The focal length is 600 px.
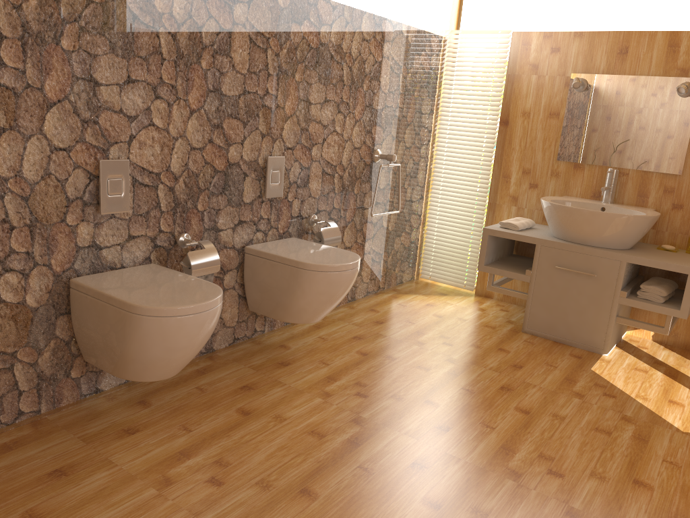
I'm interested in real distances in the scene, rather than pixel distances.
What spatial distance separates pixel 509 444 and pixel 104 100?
6.43 ft

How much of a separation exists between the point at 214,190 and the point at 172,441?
108cm

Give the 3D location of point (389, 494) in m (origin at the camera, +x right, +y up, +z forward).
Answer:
(0.14, -0.76, 1.92)

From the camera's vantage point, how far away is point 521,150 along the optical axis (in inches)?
152

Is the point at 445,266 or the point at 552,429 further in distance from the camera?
the point at 445,266

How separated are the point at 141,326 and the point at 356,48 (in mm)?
2016

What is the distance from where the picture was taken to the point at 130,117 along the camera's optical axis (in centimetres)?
222

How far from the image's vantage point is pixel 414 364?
2.94m

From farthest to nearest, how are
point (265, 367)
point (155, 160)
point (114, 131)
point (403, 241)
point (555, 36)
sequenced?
point (403, 241)
point (555, 36)
point (265, 367)
point (155, 160)
point (114, 131)

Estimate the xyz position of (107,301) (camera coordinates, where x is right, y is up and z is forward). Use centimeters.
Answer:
(-81, -14, 203)

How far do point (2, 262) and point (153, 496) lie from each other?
0.90 meters

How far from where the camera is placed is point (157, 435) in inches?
84.2

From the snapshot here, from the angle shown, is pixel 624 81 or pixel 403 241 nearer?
pixel 624 81

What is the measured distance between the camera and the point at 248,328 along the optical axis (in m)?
3.01

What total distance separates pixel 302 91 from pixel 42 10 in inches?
51.8

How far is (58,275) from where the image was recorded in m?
2.12

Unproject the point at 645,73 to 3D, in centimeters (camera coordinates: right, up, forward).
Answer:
(171, 105, 339)

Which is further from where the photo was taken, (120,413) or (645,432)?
(645,432)

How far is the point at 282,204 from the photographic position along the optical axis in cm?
302

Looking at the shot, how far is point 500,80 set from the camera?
3886 millimetres

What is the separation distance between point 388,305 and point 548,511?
1.99m

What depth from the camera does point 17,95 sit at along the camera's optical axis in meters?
1.88

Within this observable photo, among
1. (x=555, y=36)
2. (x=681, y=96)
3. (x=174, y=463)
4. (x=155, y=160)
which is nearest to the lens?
(x=174, y=463)
